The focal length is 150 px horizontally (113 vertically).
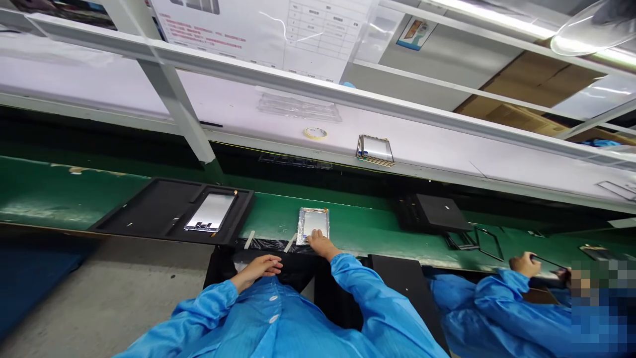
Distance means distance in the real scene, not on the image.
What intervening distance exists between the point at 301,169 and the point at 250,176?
33.8cm

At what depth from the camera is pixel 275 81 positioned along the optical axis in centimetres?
27.5

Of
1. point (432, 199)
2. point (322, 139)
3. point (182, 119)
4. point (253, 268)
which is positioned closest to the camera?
point (182, 119)

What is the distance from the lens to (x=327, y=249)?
0.553m

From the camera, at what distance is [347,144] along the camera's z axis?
0.577 metres

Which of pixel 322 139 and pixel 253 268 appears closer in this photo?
pixel 253 268

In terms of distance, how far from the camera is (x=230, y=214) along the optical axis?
2.157 feet

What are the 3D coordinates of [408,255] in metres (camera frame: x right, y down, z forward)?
(0.496, 0.539, 0.786)

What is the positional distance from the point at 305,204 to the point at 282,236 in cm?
24.3

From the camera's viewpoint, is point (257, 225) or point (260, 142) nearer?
point (260, 142)

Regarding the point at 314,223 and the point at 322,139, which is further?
the point at 314,223

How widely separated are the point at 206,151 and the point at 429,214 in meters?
1.030

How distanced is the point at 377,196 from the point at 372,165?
68.3 centimetres

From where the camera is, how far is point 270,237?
71.2 cm

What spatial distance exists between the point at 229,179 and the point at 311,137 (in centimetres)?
63.8

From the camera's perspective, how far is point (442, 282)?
85.8cm

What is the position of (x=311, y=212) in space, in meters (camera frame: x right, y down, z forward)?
(0.003, 0.247, 0.780)

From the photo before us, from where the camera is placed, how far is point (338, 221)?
84.1 centimetres

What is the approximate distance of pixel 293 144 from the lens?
1.721ft

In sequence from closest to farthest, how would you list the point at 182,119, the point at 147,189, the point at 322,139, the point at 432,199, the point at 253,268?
the point at 182,119 → the point at 253,268 → the point at 322,139 → the point at 147,189 → the point at 432,199

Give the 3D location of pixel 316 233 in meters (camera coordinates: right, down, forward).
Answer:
(0.026, 0.337, 0.681)

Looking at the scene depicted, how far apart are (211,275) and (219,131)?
825 mm

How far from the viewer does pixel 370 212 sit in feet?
3.047
